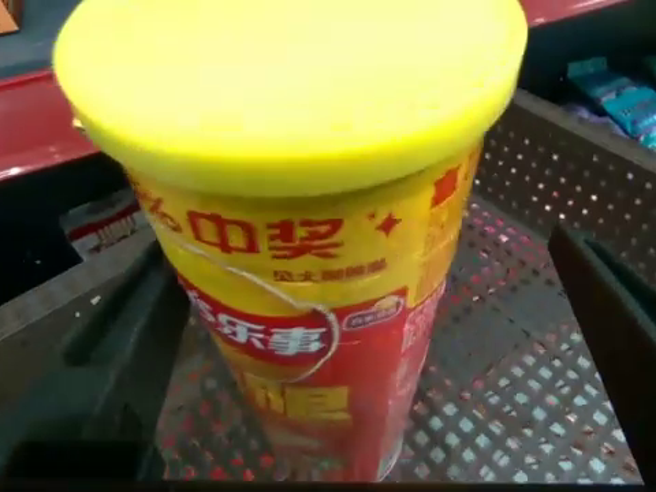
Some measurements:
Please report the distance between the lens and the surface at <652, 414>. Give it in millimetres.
79 millimetres.
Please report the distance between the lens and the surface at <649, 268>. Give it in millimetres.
266 millimetres.
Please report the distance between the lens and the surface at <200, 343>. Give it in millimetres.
286 millimetres.
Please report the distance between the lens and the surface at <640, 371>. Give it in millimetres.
82 millimetres.
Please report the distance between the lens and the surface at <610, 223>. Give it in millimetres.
273 millimetres.
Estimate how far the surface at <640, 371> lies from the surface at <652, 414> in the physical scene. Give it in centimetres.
0.8 centimetres.
